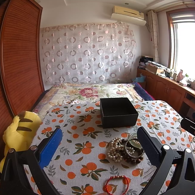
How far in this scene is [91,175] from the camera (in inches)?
6.54

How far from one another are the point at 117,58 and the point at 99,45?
538 millimetres

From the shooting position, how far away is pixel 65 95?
115.9 centimetres

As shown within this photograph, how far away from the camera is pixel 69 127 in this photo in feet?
1.05

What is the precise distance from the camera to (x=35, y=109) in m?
0.78

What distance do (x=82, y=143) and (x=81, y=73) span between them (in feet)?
6.68

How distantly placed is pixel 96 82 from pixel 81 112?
1.93m

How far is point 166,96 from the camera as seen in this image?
4.290 feet

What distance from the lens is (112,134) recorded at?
289 mm

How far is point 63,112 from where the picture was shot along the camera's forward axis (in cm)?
40.3

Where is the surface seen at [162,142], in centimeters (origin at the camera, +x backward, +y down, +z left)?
(-23.2, 15.2, -22.7)

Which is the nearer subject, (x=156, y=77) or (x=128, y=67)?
(x=156, y=77)

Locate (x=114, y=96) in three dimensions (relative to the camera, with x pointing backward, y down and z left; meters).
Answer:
(-1.139, -0.005, -0.208)

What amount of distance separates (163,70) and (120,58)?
1.05 meters

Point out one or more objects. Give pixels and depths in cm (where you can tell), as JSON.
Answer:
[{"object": "jade bangle", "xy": [134, 141]}, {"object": "red cord bracelet", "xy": [117, 185]}, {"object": "wooden wardrobe", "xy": [14, 59]}, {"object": "floral bed cover", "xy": [92, 92], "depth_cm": 123.9}, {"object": "yellow plush toy", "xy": [18, 132]}]

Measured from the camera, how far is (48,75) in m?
2.03

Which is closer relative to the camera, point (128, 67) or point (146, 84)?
point (146, 84)

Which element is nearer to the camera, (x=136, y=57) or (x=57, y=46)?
(x=57, y=46)
